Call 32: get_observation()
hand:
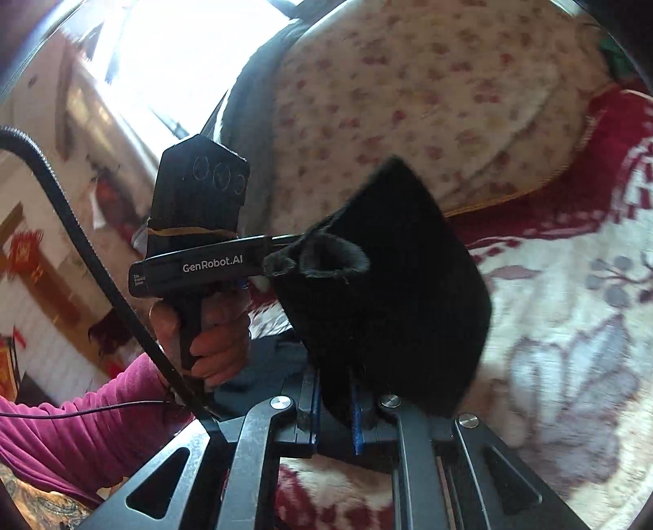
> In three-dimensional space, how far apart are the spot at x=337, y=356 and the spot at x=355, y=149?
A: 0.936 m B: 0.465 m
B
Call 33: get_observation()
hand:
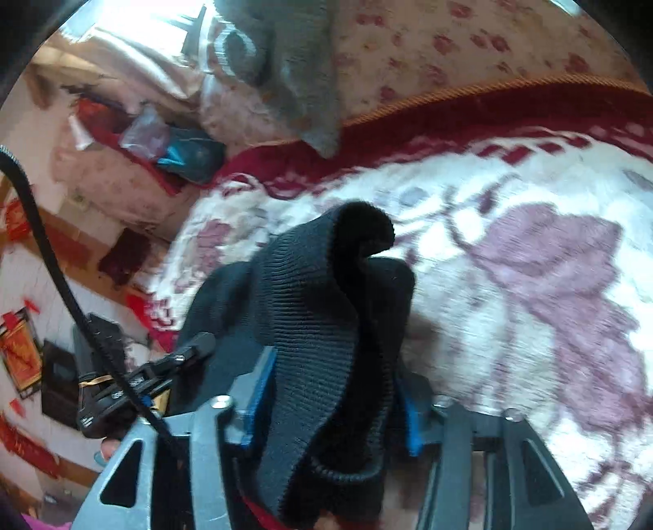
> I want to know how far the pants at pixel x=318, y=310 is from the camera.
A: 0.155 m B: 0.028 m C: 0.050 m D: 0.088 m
D
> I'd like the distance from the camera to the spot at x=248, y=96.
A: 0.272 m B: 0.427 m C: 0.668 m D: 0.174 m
B
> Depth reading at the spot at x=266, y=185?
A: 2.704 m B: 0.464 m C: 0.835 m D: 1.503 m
B
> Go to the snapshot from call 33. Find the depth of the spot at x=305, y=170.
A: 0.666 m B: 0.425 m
B
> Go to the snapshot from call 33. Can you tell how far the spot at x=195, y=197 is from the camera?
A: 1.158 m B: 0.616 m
A
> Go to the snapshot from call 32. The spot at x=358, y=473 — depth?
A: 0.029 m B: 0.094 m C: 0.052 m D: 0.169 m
D
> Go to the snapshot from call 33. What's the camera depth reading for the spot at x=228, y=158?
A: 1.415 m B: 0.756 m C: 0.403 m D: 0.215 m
B
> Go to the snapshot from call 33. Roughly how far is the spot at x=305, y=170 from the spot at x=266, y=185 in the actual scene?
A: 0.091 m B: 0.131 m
A
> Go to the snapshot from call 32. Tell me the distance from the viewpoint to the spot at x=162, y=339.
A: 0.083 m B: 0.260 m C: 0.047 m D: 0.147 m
D
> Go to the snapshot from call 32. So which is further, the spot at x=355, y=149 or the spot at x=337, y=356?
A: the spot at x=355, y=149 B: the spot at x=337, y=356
A
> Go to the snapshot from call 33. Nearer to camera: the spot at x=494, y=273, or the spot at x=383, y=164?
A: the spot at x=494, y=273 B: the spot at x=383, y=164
A
